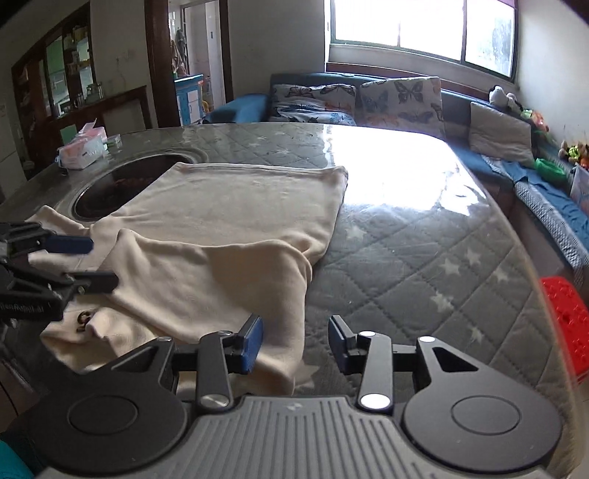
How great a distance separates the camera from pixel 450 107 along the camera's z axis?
157.0cm

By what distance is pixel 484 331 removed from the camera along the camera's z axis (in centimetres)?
17.6

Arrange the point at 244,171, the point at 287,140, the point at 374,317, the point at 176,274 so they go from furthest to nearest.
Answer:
1. the point at 287,140
2. the point at 244,171
3. the point at 176,274
4. the point at 374,317

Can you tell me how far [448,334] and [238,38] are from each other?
7.860 ft

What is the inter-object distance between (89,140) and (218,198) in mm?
484

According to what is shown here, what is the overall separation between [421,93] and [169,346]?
2.069m

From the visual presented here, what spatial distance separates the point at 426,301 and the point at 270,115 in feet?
6.119

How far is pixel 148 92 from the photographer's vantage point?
2.022 m

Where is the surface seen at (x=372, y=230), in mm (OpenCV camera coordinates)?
(81, -27, 277)

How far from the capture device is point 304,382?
0.158 m

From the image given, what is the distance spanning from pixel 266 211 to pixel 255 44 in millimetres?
2148

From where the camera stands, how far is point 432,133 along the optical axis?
1.607m

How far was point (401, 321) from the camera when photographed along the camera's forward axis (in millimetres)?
191

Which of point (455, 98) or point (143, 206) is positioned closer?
point (143, 206)

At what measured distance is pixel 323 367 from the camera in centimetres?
16.6

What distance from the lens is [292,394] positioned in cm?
14.3

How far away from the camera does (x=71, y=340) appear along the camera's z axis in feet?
0.495

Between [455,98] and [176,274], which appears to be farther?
[455,98]

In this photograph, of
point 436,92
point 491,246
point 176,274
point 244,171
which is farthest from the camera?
point 436,92

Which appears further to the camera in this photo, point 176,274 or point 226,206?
point 226,206

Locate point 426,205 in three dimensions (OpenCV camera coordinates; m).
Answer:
(0.170, -0.066, 0.318)

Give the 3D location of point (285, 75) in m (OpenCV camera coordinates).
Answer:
(-0.068, -1.366, 1.748)

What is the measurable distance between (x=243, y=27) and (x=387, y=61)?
1.358 m
